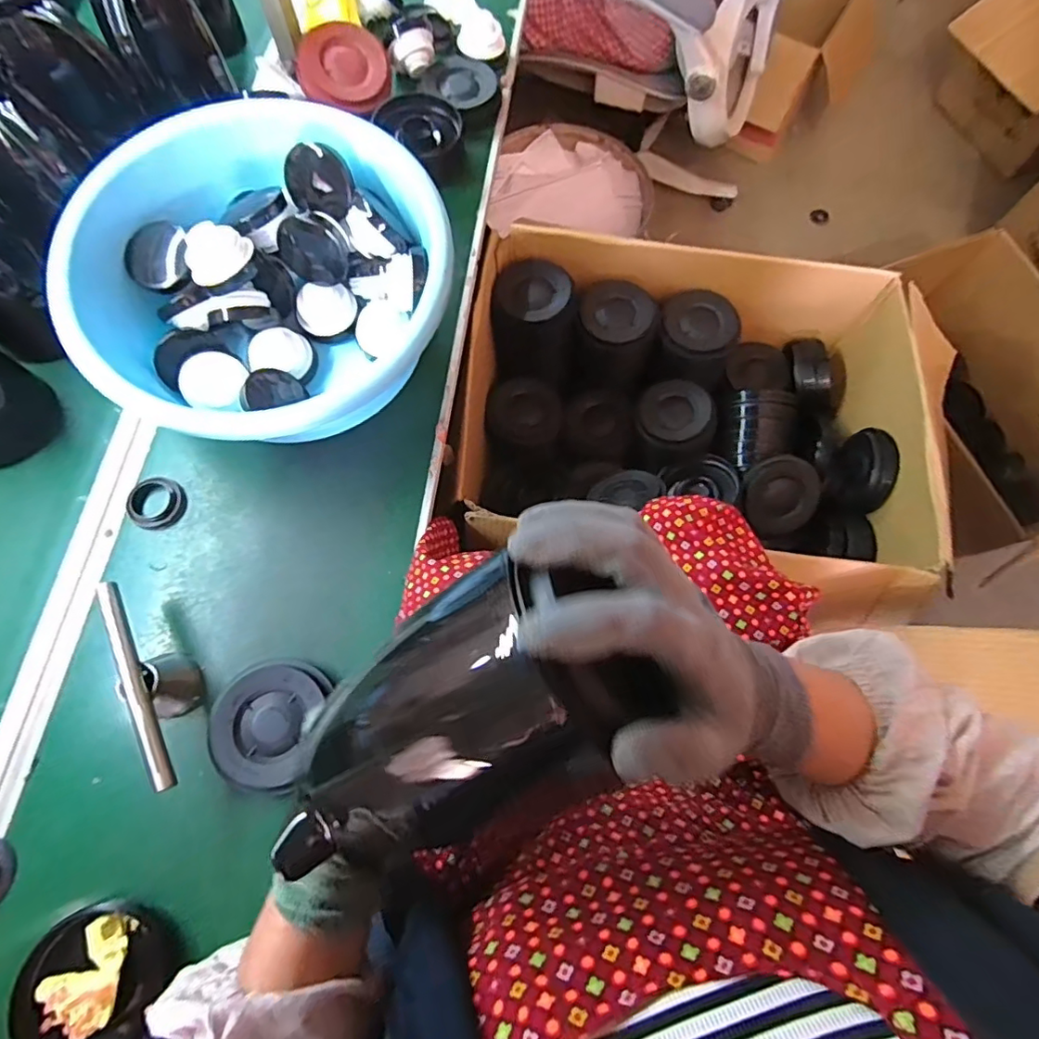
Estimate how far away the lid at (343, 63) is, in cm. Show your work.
Opposite edges: (294, 69), (391, 69)
Physical span across the line of sight ≈ 12.8 cm
Span in the image = 391 - 294 = 97 px
Focal length ≈ 550 px
Depth = focal length × physical span / span in the image = 550 × 12.8 / 97 = 72.6 cm
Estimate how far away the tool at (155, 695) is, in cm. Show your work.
Opposite edges: (104, 581), (176, 785)
Physical span across the line of sight ≈ 20.1 cm
Span in the image = √((176 - 104)² + (785 - 581)²) = 216 px
Depth = focal length × physical span / span in the image = 550 × 20.1 / 216 = 51.2 cm
